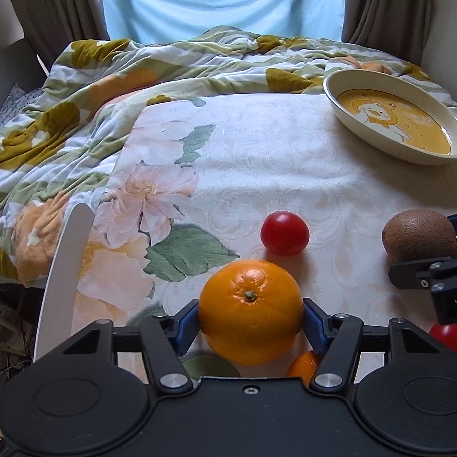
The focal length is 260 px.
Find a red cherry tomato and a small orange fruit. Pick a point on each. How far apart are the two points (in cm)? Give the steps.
Red cherry tomato: pixel (285, 235), depth ≈ 16.7 cm
Small orange fruit: pixel (250, 303), depth ≈ 11.6 cm
Offset in the image plane ≈ 3.9 cm
Depth offset = 16.7 - 11.6 = 5.1 cm
Straight-line distance = √(offset in the image plane² + depth offset²) = √(3.9² + 5.1²) = 6.4 cm
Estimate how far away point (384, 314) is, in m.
0.157
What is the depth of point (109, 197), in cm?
21.0
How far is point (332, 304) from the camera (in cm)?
16.3
